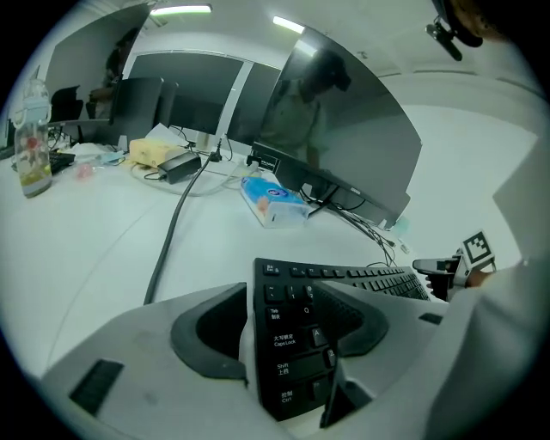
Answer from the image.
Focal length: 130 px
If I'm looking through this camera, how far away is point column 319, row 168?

Estimated at 281 millimetres.

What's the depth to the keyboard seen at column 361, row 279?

Close to 143 millimetres.

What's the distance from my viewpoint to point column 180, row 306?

Depth: 56 millimetres.

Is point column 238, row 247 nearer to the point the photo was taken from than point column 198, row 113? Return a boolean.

True

